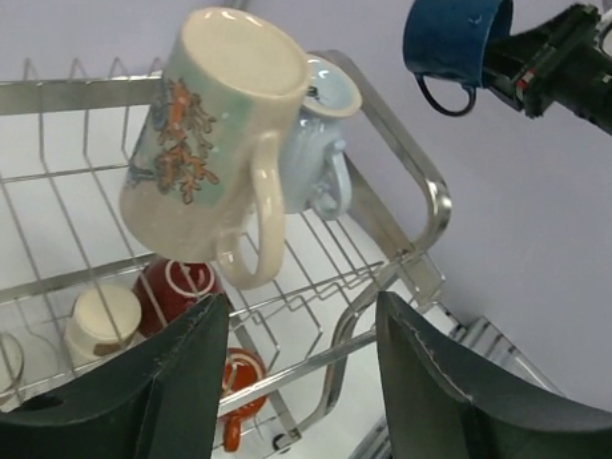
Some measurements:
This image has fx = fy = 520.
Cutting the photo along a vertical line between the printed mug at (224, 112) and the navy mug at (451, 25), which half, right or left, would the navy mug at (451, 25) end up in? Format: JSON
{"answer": "right"}
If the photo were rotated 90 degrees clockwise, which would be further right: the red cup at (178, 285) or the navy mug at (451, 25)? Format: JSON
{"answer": "the navy mug"}
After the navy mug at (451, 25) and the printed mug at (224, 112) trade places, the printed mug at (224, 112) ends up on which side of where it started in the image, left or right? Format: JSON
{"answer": "right"}
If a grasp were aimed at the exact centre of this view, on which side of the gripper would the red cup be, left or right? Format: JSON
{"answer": "left"}
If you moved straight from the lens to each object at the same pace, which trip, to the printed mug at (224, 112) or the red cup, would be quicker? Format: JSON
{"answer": "the printed mug"}
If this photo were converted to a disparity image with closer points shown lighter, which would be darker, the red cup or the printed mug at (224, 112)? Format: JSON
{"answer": "the red cup"}
